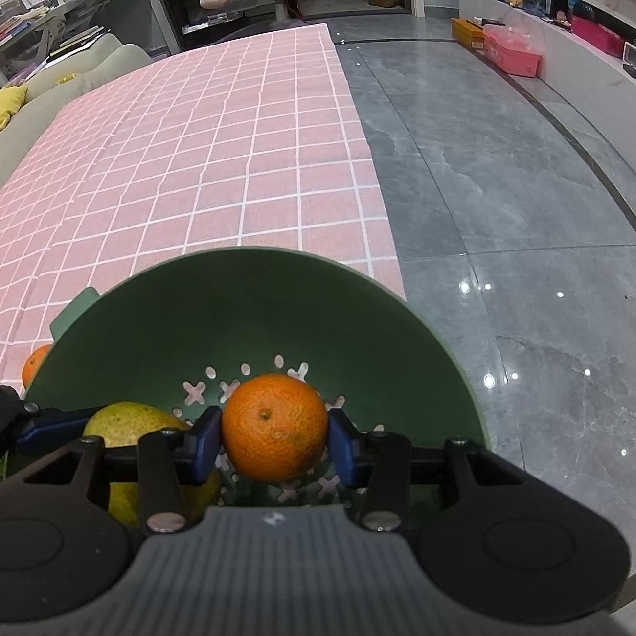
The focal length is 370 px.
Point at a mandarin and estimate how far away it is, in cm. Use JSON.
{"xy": [274, 424], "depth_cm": 12.5}
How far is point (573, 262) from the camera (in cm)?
62.9
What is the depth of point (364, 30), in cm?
161.0
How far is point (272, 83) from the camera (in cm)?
42.8
